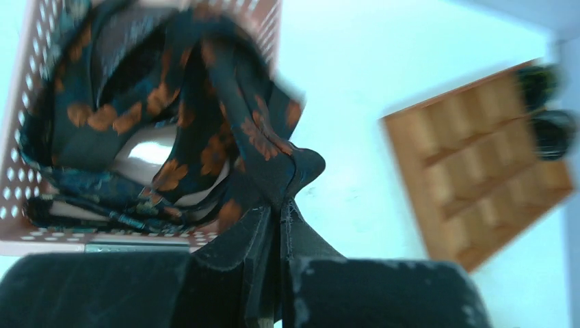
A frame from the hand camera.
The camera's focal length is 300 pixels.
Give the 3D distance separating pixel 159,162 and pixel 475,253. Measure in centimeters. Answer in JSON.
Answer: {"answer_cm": 48.0}
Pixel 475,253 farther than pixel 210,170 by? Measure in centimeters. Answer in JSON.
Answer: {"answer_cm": 15.2}
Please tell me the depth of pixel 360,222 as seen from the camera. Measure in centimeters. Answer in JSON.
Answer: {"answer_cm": 42.6}
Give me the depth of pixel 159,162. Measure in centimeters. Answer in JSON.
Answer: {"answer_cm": 32.9}
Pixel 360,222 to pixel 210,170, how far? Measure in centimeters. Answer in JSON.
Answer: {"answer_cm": 23.1}
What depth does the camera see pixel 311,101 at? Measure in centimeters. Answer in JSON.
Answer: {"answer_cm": 41.1}
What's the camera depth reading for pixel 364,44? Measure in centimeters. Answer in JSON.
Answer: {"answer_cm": 45.2}
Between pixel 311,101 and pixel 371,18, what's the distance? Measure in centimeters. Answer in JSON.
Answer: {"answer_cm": 17.9}
